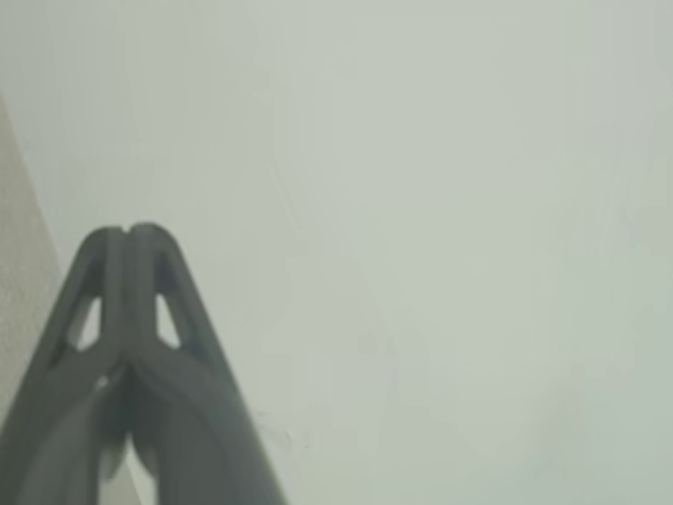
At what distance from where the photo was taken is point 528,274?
32.53 inches

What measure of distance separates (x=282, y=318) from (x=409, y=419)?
224mm

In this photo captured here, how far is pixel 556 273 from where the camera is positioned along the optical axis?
2.721 feet

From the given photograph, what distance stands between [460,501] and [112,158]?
66.2 centimetres

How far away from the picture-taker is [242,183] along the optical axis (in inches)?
28.23

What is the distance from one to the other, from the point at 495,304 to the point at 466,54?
29.0 centimetres

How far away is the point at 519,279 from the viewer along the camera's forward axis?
0.831 metres

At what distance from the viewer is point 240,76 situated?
0.646 m

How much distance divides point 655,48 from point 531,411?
44.7 cm

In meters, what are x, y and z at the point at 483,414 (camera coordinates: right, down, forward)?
(0.163, 0.185, 0.959)

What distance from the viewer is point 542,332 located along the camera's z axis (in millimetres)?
879

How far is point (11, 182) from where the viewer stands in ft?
1.160

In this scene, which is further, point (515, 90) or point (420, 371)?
point (420, 371)

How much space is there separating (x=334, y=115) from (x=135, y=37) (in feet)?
0.619

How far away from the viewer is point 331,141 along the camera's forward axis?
70.0cm

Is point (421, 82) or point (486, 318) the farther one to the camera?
point (486, 318)

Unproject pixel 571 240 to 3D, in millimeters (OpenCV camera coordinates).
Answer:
(220, -14, 805)

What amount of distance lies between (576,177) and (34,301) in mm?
543

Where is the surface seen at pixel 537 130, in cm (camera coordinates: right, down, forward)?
(17.2, -10.9, 71.9)

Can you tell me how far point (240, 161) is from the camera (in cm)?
70.1
